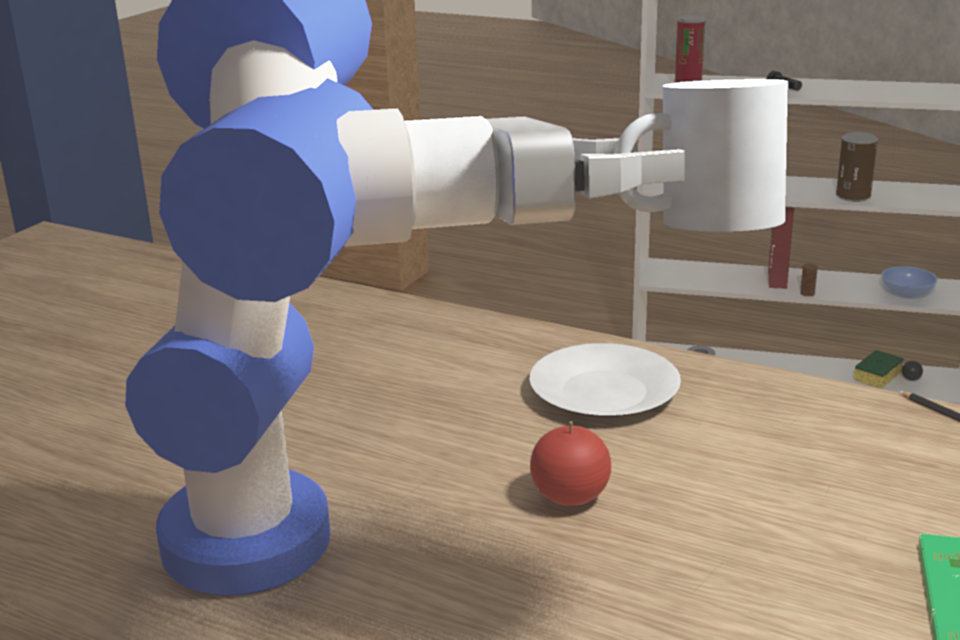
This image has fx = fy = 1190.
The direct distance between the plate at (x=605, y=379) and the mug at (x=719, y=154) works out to 488 mm.
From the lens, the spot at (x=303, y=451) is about 1077 mm away.
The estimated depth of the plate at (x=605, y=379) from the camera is 1174 mm.
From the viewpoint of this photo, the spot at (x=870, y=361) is 2508 mm away.
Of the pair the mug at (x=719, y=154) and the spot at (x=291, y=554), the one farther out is the spot at (x=291, y=554).
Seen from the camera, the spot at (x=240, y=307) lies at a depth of 815 mm.
